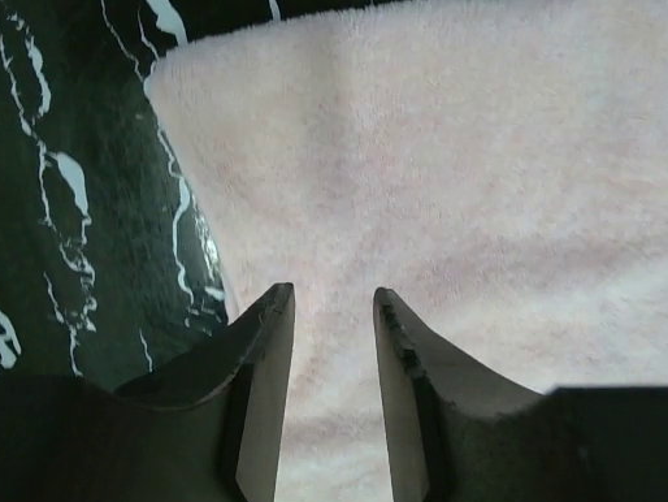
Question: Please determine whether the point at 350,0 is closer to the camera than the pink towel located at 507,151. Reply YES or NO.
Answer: YES

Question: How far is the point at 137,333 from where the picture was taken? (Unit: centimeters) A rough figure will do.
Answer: Around 24 cm.

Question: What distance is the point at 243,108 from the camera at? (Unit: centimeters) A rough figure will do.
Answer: Roughly 20 cm.

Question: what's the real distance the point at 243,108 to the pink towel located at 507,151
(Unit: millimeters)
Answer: Roughly 109 mm in a straight line.

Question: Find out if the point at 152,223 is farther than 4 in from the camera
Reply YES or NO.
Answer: YES

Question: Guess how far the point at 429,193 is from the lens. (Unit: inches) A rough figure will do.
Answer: 8 in from the camera.

